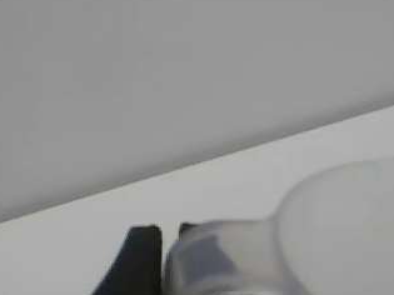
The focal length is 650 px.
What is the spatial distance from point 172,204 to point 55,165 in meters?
0.08

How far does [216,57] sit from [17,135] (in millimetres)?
136

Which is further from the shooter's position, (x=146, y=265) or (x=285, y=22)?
(x=285, y=22)

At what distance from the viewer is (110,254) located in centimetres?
38.5

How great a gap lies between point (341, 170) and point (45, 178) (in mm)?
194

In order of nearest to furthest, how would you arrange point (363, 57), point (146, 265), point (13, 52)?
point (146, 265) < point (13, 52) < point (363, 57)

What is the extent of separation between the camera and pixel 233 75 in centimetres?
43.4

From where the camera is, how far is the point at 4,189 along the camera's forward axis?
407 millimetres

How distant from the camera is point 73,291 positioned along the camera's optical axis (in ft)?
1.19

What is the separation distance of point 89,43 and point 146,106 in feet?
0.21

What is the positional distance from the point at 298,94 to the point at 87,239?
183mm

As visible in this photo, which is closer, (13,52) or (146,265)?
(146,265)

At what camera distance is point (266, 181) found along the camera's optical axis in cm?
43.3

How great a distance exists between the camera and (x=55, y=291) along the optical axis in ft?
1.19

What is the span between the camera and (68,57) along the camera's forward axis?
373 mm

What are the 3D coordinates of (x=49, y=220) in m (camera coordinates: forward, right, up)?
(0.410, -0.094, -0.047)

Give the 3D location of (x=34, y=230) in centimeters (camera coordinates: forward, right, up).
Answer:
(40.3, -10.2, -5.2)

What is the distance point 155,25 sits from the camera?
0.39 meters

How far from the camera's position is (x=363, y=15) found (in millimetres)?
452

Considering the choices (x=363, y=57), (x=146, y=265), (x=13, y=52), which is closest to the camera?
(x=146, y=265)

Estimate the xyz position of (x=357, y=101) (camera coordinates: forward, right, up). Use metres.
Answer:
(0.494, 0.121, 0.035)

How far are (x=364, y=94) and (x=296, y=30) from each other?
93 mm
